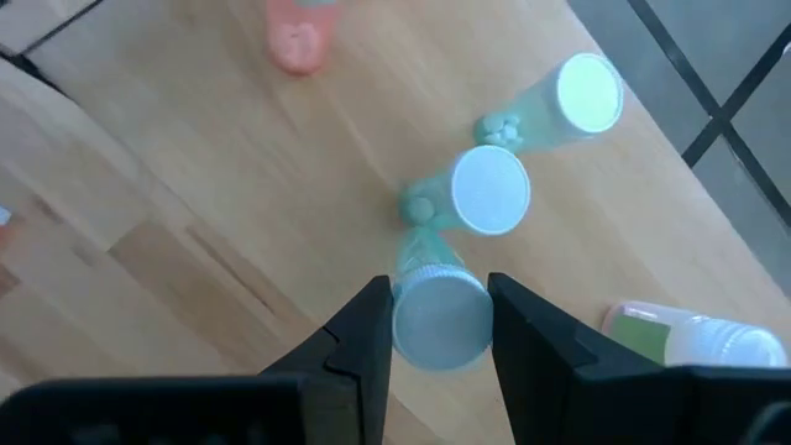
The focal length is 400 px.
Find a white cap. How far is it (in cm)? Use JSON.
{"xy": [443, 314], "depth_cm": 9.2}
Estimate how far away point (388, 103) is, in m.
0.172
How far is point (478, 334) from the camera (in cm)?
9.4
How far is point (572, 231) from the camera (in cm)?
19.8
